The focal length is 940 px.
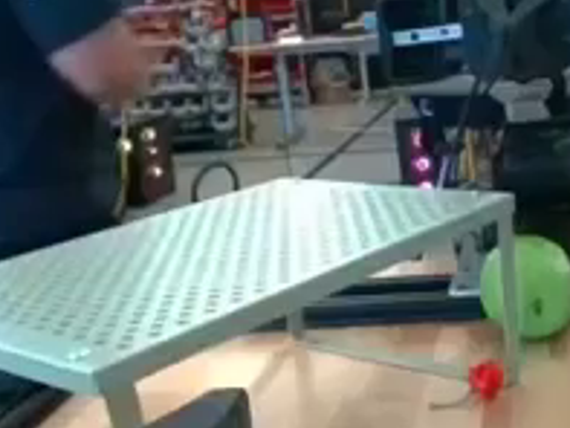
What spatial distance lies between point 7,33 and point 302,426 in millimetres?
678

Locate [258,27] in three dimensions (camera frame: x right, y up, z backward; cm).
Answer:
(-10.2, 90.1, -471.7)

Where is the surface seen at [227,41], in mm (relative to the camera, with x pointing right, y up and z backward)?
(-252, 822, -4696)

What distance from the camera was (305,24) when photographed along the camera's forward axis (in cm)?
473.4

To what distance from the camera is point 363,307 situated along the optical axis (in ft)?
2.51

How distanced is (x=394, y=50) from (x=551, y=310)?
0.736ft

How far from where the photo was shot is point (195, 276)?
17.14 inches

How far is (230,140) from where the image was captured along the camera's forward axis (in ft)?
15.29

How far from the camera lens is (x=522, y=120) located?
69.5cm

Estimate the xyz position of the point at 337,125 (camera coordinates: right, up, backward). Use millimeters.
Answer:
(267, 421, -4582)

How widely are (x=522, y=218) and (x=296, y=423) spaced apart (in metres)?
0.24

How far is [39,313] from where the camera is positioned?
42.1cm

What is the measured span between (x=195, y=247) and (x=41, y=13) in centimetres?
66.1

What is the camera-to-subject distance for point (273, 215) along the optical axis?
1.733 ft

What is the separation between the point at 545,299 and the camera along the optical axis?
26.49 inches

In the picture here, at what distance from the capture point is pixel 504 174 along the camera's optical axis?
2.265 ft

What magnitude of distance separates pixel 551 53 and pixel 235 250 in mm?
254
